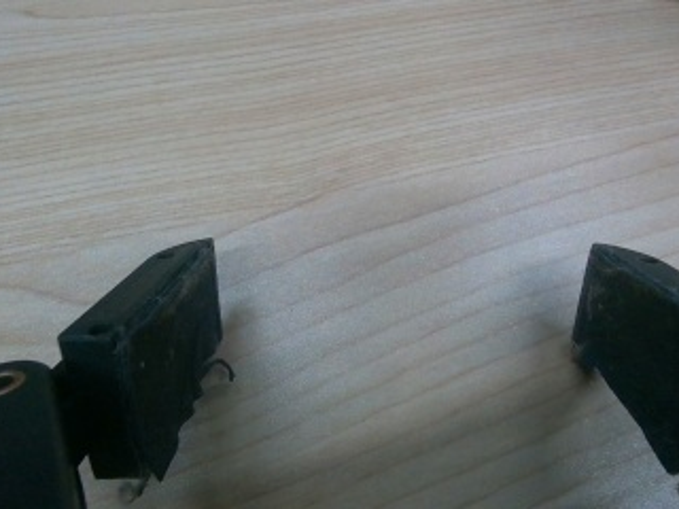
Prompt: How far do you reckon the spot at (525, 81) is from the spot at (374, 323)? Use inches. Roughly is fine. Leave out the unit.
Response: 4

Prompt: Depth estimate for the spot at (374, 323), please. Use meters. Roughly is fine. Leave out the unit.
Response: 0.11

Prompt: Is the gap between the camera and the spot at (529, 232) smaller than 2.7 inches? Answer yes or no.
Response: No.

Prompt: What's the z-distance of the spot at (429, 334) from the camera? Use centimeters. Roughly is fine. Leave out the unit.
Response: 11

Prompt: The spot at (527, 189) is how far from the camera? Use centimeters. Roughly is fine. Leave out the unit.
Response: 12

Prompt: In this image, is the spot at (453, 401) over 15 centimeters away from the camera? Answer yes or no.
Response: No.

